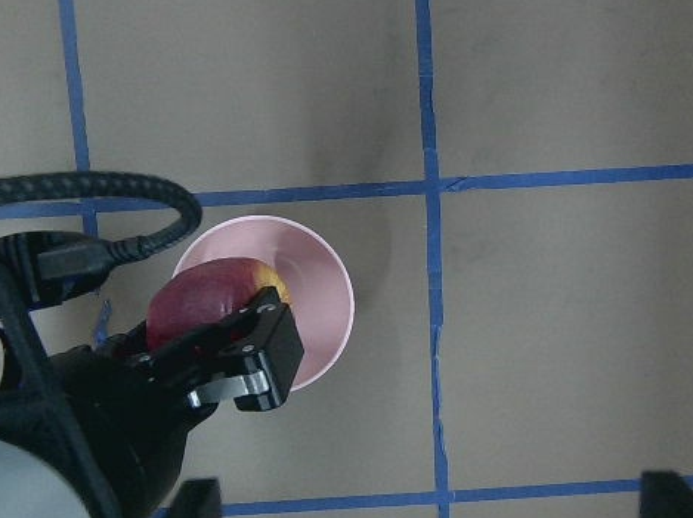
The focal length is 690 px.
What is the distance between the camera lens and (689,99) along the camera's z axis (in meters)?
0.468

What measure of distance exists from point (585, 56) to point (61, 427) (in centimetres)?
40.2

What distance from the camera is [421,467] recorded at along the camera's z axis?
51.7cm

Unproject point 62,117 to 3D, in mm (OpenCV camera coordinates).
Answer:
(-196, -98, 481)

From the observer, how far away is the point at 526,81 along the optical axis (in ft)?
1.540

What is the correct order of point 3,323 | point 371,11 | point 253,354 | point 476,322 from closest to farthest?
point 3,323
point 253,354
point 371,11
point 476,322

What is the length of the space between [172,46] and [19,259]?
0.261 m

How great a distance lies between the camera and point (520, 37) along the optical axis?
0.465m

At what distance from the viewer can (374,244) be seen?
49.0 centimetres

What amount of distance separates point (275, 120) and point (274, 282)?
0.423 feet

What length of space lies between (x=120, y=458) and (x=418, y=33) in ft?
1.124

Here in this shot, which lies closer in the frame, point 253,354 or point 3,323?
point 3,323

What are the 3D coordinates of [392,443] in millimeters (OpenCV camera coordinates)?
(34, 138, 514)

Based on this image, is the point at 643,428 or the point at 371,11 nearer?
the point at 371,11

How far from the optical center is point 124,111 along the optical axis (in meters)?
0.479

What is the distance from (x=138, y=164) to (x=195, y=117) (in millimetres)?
53

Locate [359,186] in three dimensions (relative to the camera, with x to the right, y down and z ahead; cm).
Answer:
(0.9, -5.1, 48.4)

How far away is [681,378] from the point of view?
1.644ft

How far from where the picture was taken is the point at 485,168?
480 mm

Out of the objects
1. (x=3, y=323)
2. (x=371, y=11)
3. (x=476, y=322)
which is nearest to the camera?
(x=3, y=323)

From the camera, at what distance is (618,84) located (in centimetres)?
46.8

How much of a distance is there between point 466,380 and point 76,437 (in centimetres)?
33.1

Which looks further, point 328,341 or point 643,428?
point 643,428
